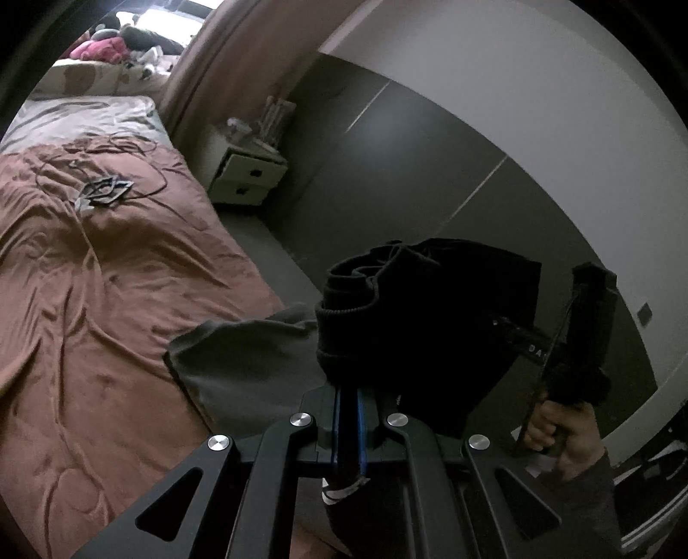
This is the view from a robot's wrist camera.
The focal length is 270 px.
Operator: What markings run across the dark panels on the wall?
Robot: Thin, light-coloured straight lines run across the dark wall panels.
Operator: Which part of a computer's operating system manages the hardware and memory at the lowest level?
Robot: the kernel
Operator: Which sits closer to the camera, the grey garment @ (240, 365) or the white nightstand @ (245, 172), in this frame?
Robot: the grey garment
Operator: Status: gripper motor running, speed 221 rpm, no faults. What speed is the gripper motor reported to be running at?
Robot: The gripper motor is reported to be running at 221 rpm.
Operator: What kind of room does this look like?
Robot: a bedroom
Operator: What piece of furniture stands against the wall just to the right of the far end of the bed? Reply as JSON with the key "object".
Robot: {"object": "white nightstand"}
